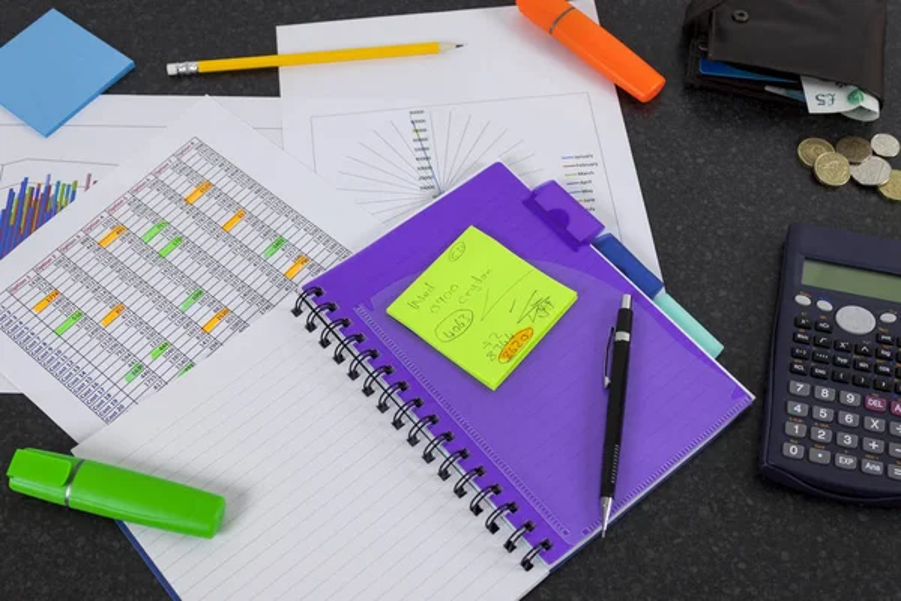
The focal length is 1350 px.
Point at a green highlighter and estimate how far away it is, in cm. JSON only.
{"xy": [116, 493], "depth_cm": 70.1}
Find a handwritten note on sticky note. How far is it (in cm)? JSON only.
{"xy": [482, 307], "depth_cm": 76.2}
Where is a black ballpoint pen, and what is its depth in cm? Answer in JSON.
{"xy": [616, 406], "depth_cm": 72.5}
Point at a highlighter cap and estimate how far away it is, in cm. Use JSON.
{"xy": [41, 474], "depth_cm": 70.5}
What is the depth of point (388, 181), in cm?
82.9
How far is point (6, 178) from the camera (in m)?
0.83
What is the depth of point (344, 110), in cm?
85.4
